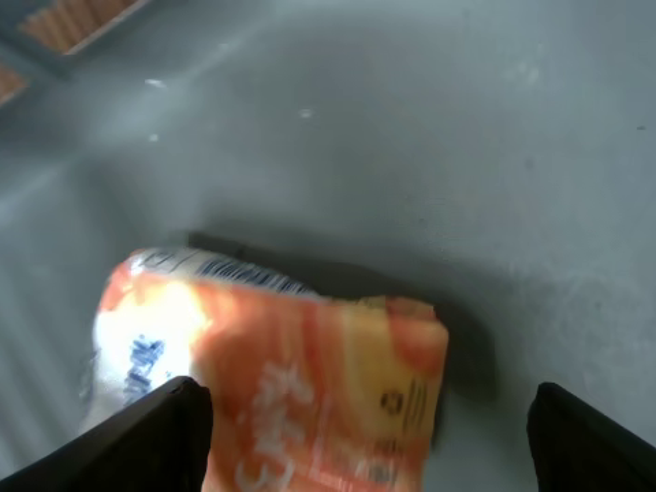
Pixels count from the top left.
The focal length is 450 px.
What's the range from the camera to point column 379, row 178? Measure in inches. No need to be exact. 5 in
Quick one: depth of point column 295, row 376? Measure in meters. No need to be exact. 0.09 m
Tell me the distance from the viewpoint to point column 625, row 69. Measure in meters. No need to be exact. 0.11 m
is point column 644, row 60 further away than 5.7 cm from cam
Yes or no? yes
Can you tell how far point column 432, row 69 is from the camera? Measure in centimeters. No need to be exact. 11 cm
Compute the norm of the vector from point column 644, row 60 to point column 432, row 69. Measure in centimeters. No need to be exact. 5 cm
